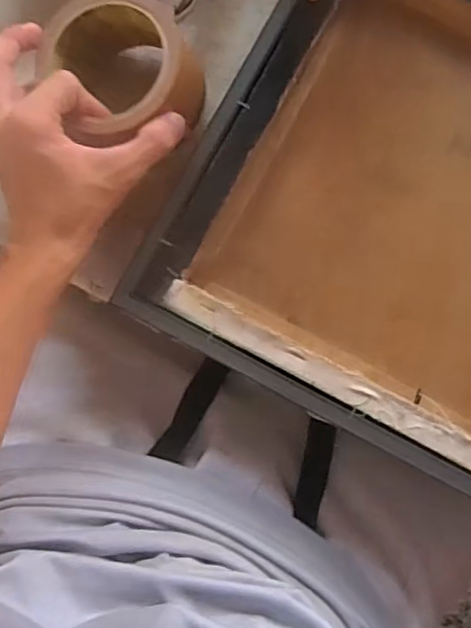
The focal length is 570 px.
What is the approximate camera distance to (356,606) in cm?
41.3

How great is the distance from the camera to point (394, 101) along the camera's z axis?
398mm

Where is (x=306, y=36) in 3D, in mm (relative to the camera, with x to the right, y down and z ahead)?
(52, -194, 398)

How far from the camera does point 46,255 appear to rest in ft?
1.17

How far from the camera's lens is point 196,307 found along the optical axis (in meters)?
0.39

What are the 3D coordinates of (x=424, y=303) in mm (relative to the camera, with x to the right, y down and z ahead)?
(139, -7, 396)

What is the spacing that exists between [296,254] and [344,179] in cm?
6.4

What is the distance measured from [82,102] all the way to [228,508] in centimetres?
28.8

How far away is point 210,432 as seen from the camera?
1.464 ft

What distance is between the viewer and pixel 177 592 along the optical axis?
13.46 inches

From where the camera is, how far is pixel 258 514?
0.42 meters

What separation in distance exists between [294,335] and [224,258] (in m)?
0.08

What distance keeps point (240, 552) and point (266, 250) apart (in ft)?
0.69

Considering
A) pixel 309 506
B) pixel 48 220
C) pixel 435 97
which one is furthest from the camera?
pixel 309 506

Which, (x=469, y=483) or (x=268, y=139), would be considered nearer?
(x=469, y=483)

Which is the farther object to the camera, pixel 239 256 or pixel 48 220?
pixel 239 256

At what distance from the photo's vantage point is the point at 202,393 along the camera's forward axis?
18.17 inches

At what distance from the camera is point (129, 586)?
1.135 feet

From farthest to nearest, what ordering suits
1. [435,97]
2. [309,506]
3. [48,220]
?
[309,506] > [435,97] > [48,220]

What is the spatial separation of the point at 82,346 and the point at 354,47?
0.30 m

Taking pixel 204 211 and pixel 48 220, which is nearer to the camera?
pixel 48 220

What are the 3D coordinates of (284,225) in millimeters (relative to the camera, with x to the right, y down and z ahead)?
(38, -64, 412)
